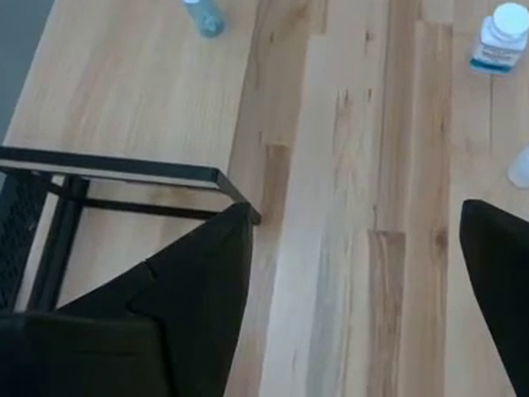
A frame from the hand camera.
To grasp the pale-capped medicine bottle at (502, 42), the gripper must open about 4.8 cm.
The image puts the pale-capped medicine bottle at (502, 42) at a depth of 48.6 cm.
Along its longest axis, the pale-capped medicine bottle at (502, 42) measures 8.2 cm.
